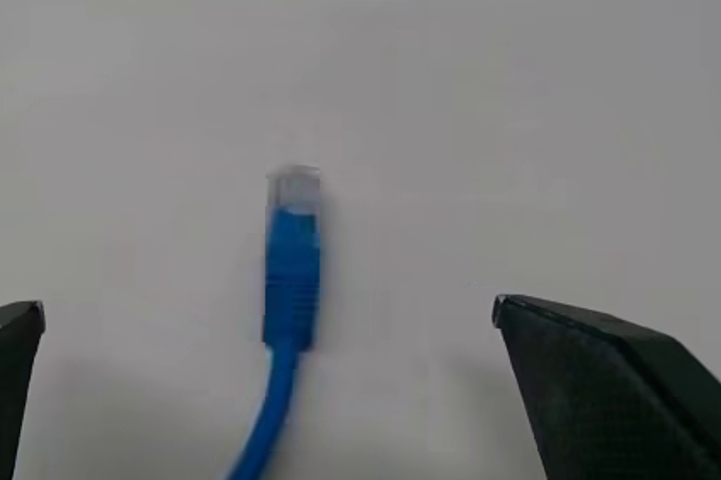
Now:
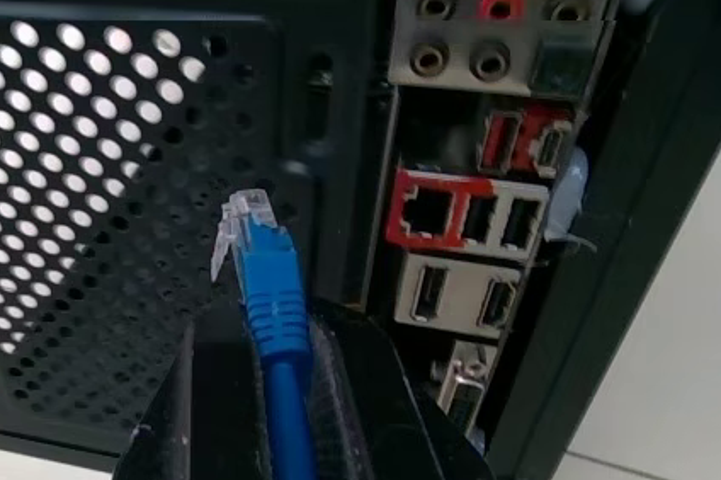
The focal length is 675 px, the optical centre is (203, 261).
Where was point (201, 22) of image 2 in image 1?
out of view
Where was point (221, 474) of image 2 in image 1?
on the gripper
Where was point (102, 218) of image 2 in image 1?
out of view
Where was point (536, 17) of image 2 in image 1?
out of view
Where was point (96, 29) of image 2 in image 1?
out of view
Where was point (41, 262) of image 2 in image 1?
out of view
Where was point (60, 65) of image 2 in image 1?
out of view
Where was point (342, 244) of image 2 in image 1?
out of view
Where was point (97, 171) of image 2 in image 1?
out of view
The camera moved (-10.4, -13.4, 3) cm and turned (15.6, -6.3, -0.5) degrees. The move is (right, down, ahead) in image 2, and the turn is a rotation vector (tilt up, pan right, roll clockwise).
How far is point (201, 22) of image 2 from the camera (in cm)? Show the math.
Same point in image 1: out of view, so can't triangulate
Depth ≈ 12.9 cm
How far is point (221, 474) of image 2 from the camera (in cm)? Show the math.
Same point in image 1: it moves with the camera, so can't triangulate
Depth ≈ 6.1 cm
